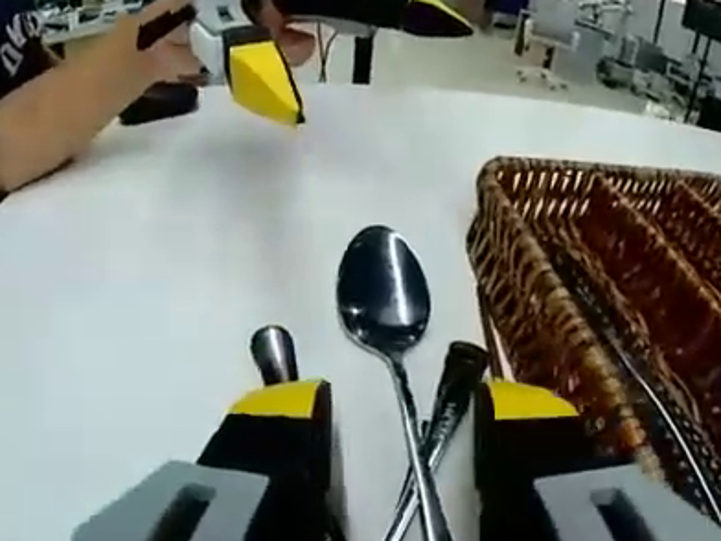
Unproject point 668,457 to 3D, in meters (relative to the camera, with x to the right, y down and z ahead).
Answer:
(0.126, 0.089, 0.114)

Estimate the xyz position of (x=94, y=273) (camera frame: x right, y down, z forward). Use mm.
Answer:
(-159, 9, 193)

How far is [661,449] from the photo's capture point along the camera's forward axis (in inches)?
4.61

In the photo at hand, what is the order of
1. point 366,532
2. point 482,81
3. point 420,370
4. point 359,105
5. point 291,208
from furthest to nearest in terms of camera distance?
point 482,81, point 359,105, point 291,208, point 420,370, point 366,532

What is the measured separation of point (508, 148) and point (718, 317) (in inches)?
10.53

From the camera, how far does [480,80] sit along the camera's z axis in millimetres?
3206

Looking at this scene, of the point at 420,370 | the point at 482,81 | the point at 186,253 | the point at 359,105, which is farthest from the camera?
the point at 482,81

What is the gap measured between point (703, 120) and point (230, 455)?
4407mm

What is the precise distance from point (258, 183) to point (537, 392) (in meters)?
0.235

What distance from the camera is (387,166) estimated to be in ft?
0.984

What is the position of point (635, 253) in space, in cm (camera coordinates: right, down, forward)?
(14.8, -0.4, 17.3)

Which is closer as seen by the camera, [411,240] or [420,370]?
[420,370]

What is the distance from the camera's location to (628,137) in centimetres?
40.3

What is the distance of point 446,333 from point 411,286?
0.029 m

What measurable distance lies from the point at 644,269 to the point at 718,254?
0.086 meters

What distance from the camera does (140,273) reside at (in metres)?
0.197

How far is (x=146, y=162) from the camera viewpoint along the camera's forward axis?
0.952 feet

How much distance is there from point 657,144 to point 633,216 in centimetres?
37.1

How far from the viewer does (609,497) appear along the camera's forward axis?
5.3 cm

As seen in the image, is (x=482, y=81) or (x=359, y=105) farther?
(x=482, y=81)

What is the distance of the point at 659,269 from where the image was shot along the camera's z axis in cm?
15.6

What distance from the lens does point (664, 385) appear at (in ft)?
0.449

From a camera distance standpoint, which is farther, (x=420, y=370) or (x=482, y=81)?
(x=482, y=81)
